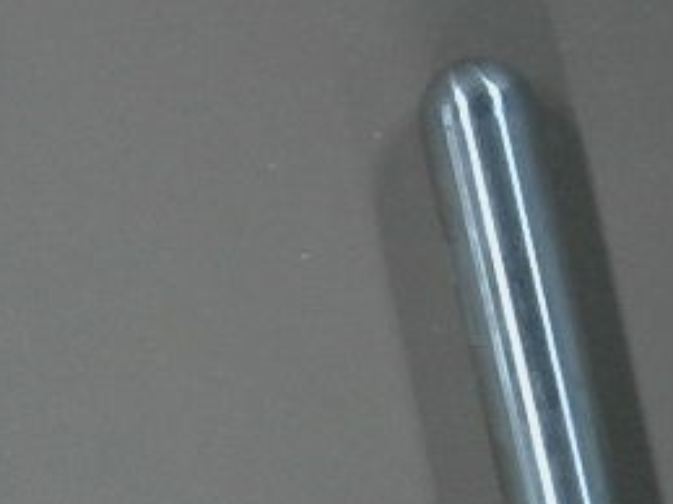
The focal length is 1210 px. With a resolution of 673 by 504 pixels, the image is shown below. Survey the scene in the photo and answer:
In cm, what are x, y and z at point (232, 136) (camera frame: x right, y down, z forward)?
(-2.2, -2.5, 26.1)

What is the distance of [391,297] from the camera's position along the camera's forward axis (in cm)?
26.4

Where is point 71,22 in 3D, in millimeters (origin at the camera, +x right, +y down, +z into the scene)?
(-56, -49, 258)

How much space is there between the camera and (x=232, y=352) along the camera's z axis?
26.3cm

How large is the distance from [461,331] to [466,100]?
5.2 centimetres

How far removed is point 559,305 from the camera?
0.25 meters

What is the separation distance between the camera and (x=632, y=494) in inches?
10.57

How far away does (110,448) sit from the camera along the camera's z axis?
0.862 feet

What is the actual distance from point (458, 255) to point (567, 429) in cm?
4.3

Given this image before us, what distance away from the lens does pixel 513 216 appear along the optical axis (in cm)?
24.8

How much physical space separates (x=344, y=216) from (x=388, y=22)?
4.3 centimetres

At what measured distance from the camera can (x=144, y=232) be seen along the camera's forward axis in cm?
26.1

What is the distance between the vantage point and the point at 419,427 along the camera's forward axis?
10.46 inches

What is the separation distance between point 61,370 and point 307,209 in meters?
0.06

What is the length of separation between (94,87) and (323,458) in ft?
0.31

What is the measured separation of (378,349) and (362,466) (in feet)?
0.09

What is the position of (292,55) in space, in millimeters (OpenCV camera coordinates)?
(-9, -42, 261)

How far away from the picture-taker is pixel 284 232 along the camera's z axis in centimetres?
26.2
